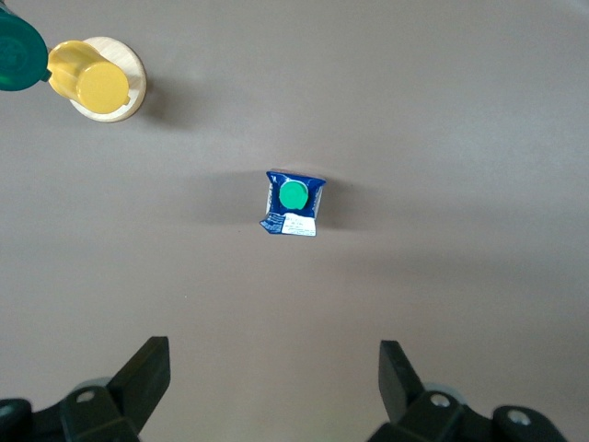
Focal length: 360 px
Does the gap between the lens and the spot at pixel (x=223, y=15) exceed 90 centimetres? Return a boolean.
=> false
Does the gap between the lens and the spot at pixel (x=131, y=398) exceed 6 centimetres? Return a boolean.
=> true
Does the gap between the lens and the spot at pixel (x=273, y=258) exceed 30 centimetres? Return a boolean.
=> true
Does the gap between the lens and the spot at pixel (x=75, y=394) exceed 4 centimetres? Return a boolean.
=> true
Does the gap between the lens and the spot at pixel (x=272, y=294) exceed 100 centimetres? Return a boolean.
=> false
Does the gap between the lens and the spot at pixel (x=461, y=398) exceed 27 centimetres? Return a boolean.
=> true
